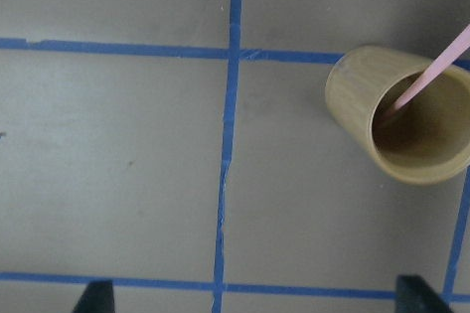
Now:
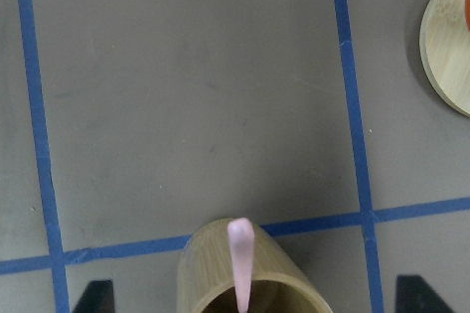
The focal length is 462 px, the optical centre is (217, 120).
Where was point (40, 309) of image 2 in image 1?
[214, 90]
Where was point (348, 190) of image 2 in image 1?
out of view
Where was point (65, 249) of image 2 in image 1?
[241, 47]
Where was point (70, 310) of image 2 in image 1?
[236, 96]
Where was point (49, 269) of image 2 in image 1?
[226, 60]
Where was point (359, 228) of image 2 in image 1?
out of view
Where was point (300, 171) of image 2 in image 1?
[448, 16]
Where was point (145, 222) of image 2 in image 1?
[310, 36]
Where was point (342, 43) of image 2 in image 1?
out of view
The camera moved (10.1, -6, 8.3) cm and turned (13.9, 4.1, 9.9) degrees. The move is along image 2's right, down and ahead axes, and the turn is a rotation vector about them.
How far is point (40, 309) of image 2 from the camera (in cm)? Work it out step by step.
Same point in image 1: (214, 90)
Lens distortion: small
Without the rotation = (214, 90) rotated by (-13.9, -4.1, -9.9) degrees = (185, 206)
Disparity in x = 185 - 40 = 145 px
Pixels from centre = 185 - 217 = -32 px
Depth = (focal length * move right - pixels from centre * move ahead) / disparity = (462 * 10.1 - (-32) * 8.3) / 145 = (4666.2 - (-265.6)) / 145 = 4931.8 / 145 = 34.0 cm
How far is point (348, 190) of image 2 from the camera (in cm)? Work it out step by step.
Same point in image 1: out of view, so can't triangulate
Depth ≈ 35.7 cm
